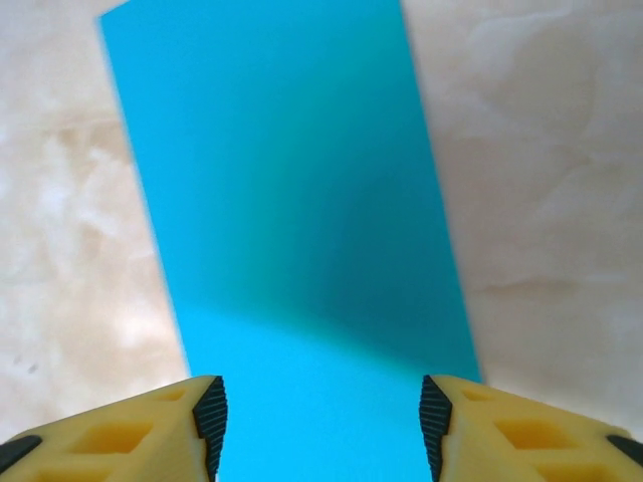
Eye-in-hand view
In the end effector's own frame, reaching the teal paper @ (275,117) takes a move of 1.4 centimetres left, 5.5 centimetres up and 5.4 centimetres forward.
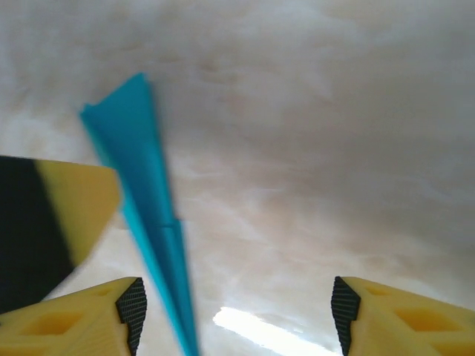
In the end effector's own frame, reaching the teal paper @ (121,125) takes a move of 8.1 centimetres left, 1.9 centimetres up and 13.1 centimetres forward.
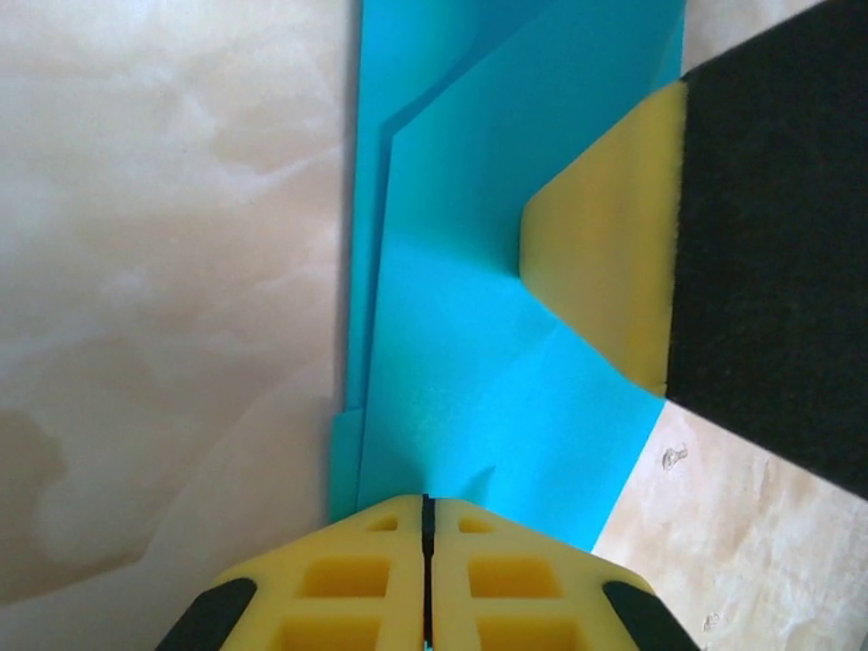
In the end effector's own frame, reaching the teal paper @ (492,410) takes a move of 1.2 centimetres right, 1.3 centimetres up and 1.6 centimetres forward.
